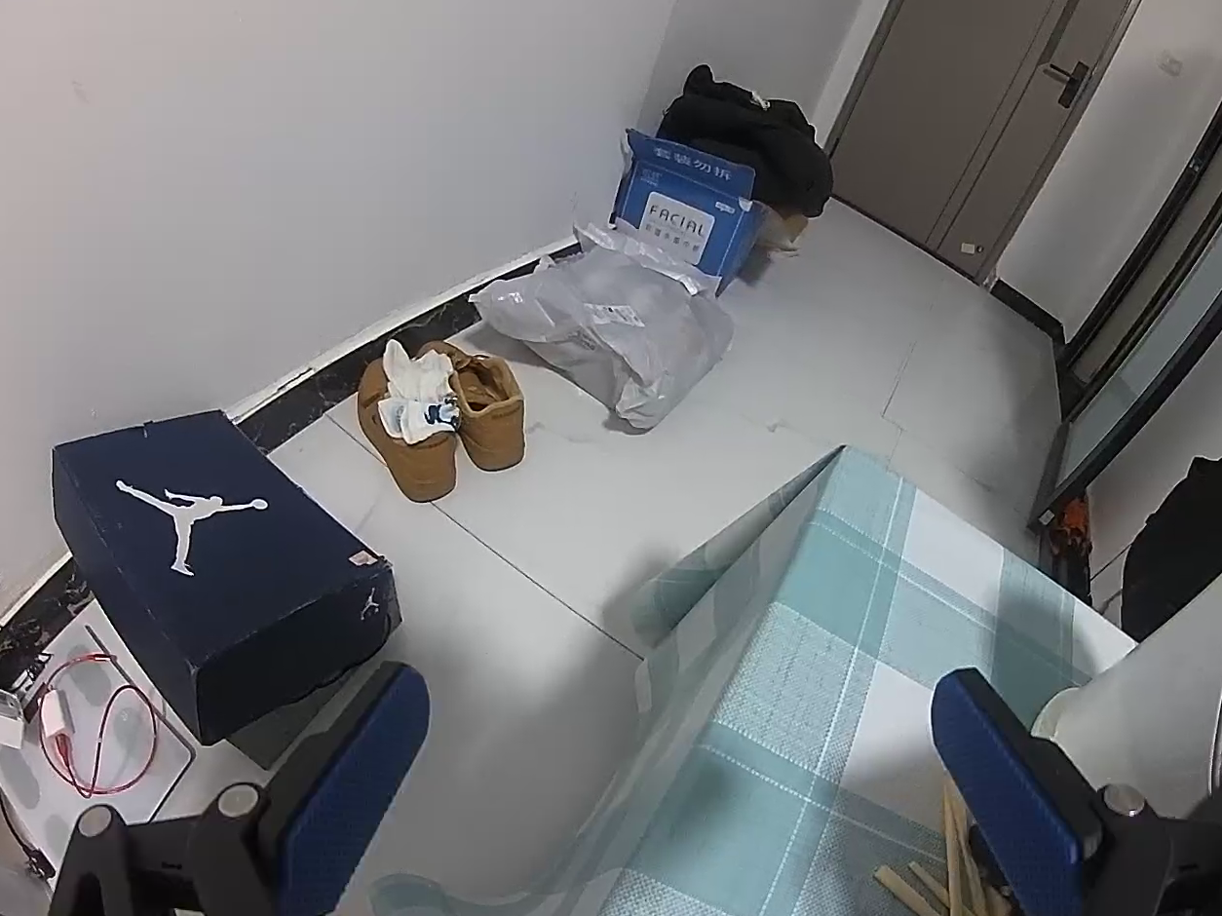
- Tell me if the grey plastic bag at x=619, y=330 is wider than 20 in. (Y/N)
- N
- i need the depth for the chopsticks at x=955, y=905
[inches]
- roughly 6.1 in
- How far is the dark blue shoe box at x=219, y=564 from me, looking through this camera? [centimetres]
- roughly 40.1 cm
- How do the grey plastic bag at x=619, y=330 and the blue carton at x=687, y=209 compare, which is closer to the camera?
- the grey plastic bag
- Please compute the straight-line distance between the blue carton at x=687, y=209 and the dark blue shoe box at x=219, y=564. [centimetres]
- roughly 105.6 cm
